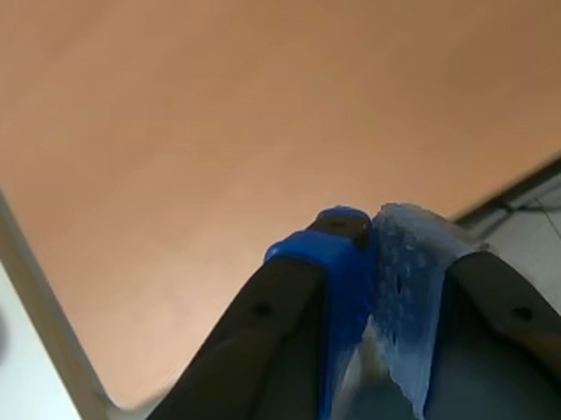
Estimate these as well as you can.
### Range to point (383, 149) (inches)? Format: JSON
{"estimate_in": 17.2}

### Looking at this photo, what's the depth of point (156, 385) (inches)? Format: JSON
{"estimate_in": 20.9}

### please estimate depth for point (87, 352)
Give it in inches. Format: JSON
{"estimate_in": 22.0}

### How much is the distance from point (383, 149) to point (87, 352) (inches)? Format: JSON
{"estimate_in": 11.5}

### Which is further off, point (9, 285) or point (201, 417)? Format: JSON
{"estimate": "point (9, 285)"}

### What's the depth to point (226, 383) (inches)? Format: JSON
{"estimate_in": 3.0}

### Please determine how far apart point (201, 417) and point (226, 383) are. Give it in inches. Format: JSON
{"estimate_in": 0.2}

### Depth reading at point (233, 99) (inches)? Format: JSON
{"estimate_in": 18.9}

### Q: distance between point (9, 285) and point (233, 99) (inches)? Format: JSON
{"estimate_in": 10.1}

